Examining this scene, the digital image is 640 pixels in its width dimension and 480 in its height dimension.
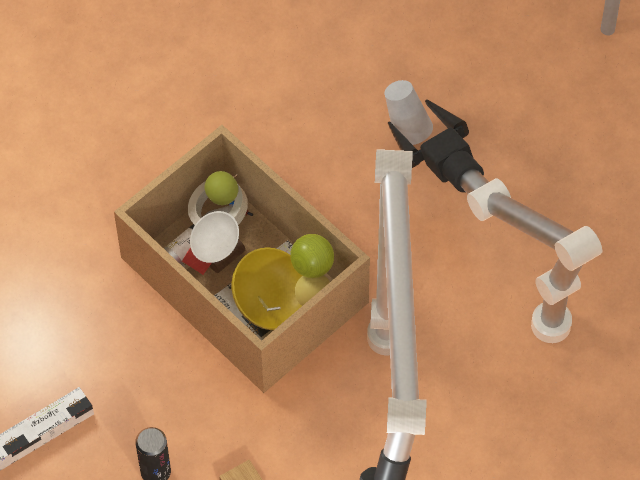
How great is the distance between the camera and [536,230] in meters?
4.13

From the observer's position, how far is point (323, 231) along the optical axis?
14.140 ft

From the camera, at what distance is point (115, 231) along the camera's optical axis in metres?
4.48

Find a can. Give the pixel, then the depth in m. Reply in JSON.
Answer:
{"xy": [153, 454], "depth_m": 4.122}

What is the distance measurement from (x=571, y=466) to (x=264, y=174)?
2.454 ft

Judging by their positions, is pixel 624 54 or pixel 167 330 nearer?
pixel 167 330

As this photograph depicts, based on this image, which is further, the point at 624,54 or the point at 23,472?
the point at 624,54

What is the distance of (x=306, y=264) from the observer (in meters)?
4.26

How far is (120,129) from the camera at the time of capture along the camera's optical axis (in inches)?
180.64

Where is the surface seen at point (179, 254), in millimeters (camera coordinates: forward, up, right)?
(4393, -26, -253)

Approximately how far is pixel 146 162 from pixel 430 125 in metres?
0.53

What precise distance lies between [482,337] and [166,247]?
59.1cm

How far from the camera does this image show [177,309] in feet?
14.41

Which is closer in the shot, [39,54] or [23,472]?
[23,472]

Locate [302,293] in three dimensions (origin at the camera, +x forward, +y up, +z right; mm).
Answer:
(4299, -94, -31)

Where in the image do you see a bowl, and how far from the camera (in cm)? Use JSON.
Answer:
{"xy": [214, 237], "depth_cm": 434.2}

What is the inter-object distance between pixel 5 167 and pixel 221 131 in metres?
0.45

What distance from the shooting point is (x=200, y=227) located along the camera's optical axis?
4349 mm

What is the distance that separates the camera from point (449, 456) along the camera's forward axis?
426.0cm
